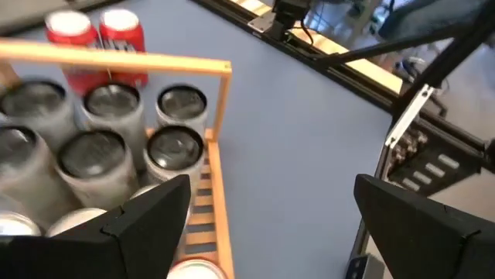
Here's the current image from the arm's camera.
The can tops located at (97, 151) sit 217 mm from the camera.
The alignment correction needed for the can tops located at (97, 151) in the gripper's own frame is 144 mm to the left and 26 mm down.
